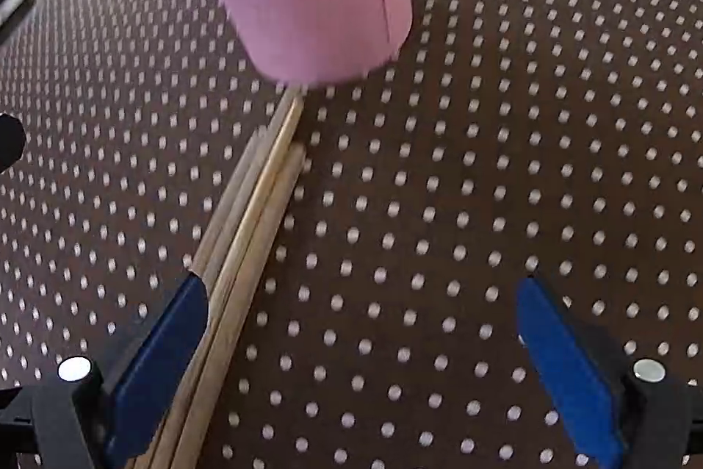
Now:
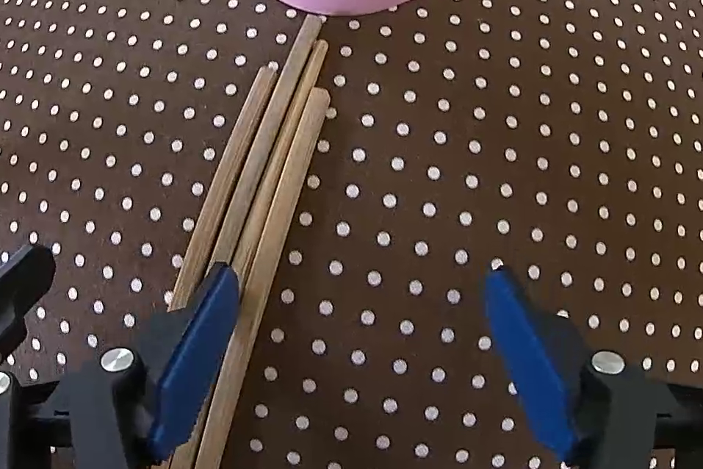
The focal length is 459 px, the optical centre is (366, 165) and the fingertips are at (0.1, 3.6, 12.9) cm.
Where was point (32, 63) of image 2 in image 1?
[76, 141]
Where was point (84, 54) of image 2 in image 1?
[118, 132]
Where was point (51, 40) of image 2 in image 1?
[92, 122]
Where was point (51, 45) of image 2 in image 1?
[92, 126]
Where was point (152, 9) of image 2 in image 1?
[171, 93]
